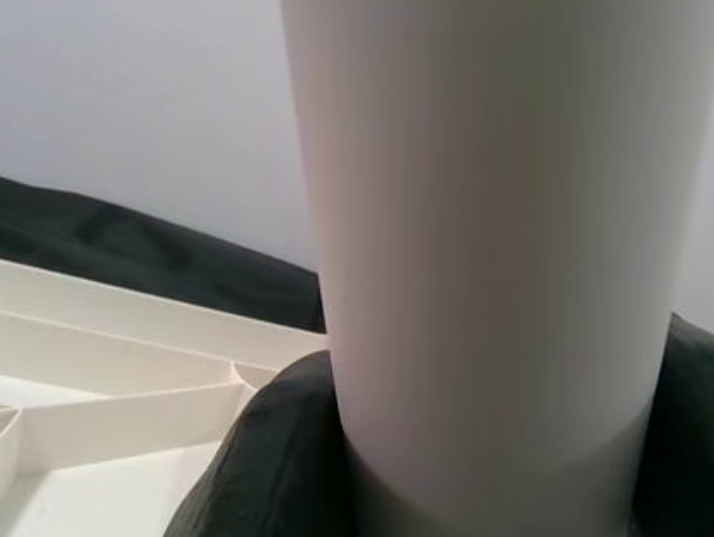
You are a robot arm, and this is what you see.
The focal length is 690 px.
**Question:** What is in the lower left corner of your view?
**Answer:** It is a pale, off-white piece with raised ribs that divide it into sections.

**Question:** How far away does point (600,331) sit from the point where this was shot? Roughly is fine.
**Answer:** 6 cm

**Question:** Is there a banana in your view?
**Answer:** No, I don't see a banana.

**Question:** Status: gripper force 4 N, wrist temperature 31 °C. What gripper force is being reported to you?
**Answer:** 4 N

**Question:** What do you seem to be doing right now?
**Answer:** I seem to be gripping or handling a smooth white tapered piece.

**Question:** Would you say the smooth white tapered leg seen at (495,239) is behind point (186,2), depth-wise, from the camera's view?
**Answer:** no

